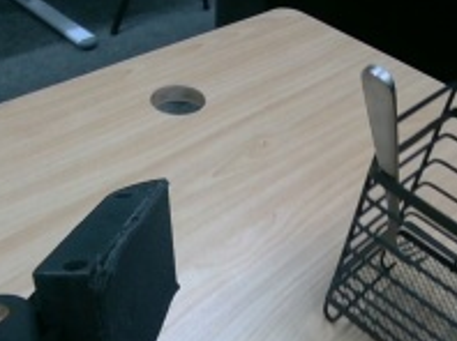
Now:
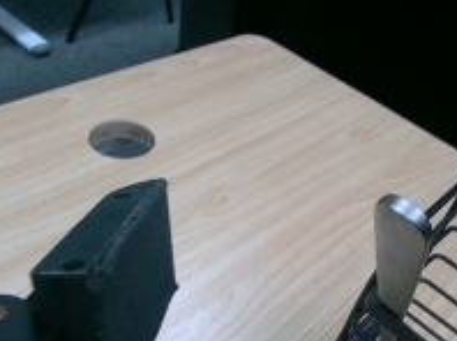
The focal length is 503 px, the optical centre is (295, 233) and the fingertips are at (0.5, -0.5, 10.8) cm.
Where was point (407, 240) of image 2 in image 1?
[382, 96]
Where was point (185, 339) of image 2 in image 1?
[239, 248]
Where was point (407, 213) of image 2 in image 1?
[380, 74]
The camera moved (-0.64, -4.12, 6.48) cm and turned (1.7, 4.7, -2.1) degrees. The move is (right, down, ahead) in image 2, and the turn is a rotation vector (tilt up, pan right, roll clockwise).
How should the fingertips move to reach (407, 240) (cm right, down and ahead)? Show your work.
Same point in image 1: (382, 96)
Lens distortion: small
Without the rotation = (382, 96) rotated by (-1.7, -4.7, 2.1) degrees = (344, 116)
Parallax in y = 116 - 240 = -124 px
Pixels from centre = 116 - 233 = -117 px
Depth = (focal length * move down - pixels from centre * move ahead) / parallax = (503 * (-4.12) - (-117) * 6.48) / (-124) = (-2072.36 - (-758.16)) / (-124) = -1314.2 / (-124) = 10.6 cm
Right of the camera = (x - centre x) * depth / focal length = (407 - 295) * 10.6 / 503 = 2.4 cm
Down from the camera = (y - centre y) * depth / focal length = (240 - 233) * 10.6 / 503 = 0.1 cm
Offset = (right, down, depth) - fingertips = (2.4, 0.1, 10.6) - (0.5, -0.5, 10.8) = (1.9, 0.6, -0.2) cm
Would the fingertips close on that exact spot? yes
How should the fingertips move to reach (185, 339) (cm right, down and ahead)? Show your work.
Same point in image 1: (239, 248)
Lens distortion: small
Without the rotation = (239, 248) rotated by (-1.7, -4.7, 2.1) degrees = (196, 260)
Parallax in y = 260 - 339 = -79 px
Pixels from centre = 260 - 233 = 27 px
Depth = (focal length * move down - pixels from centre * move ahead) / parallax = (503 * (-4.12) - 27 * 6.48) / (-79) = (-2072.36 - 174.96) / (-79) = -2247.32 / (-79) = 28.4 cm
Right of the camera = (x - centre x) * depth / focal length = (185 - 295) * 28.4 / 503 = -6.2 cm
Down from the camera = (y - centre y) * depth / focal length = (339 - 233) * 28.4 / 503 = 6.0 cm
Offset = (right, down, depth) - fingertips = (-6.2, 6.0, 28.4) - (0.5, -0.5, 10.8) = (-6.7, 6.5, 17.6) cm
Would the fingertips close on that exact spot? no
